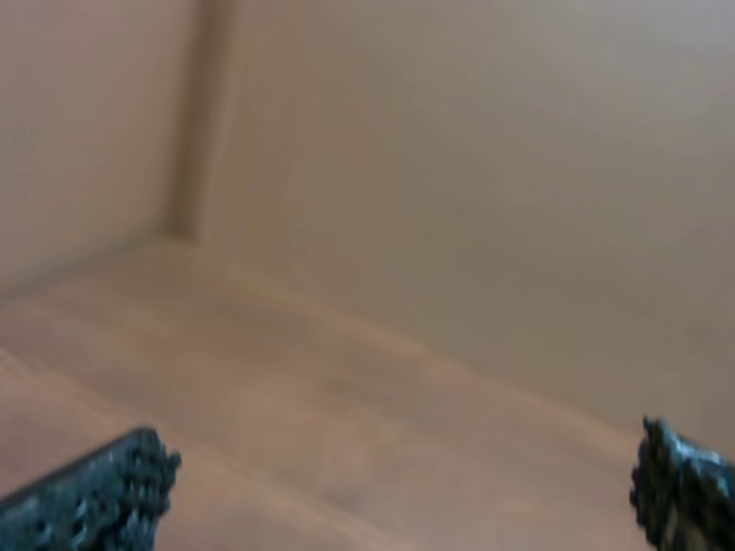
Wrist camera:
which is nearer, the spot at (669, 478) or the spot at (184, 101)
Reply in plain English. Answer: The spot at (669, 478) is closer to the camera.
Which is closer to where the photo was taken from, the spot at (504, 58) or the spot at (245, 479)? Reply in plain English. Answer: The spot at (245, 479) is in front.
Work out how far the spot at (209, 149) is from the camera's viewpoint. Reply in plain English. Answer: I'd estimate 33.2 inches.
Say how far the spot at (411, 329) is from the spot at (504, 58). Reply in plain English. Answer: Just about 17.1 inches.
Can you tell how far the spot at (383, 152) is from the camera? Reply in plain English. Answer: 29.6 inches from the camera.
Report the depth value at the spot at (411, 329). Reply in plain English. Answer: Approximately 32.7 inches.
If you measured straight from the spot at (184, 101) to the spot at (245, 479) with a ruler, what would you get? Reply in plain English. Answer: Roughly 24.3 inches in a straight line.
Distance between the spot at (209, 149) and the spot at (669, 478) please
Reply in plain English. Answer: I get 33.8 inches.
